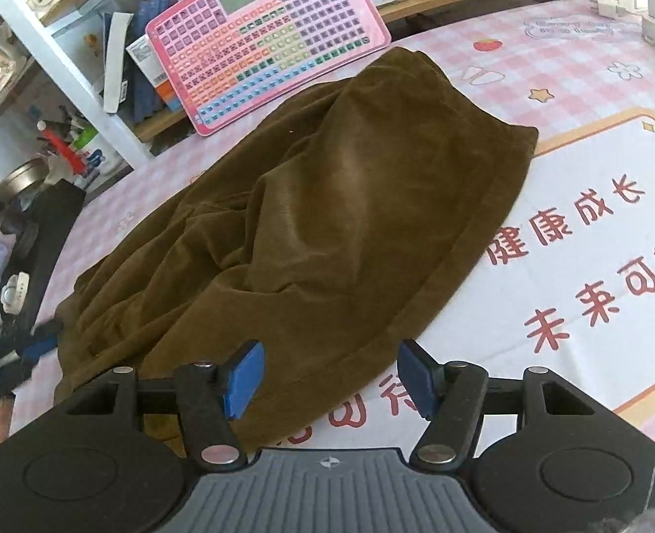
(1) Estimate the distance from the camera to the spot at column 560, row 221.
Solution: 21 cm
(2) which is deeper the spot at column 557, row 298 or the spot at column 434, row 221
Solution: The spot at column 434, row 221
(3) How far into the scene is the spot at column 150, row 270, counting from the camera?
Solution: 33 cm
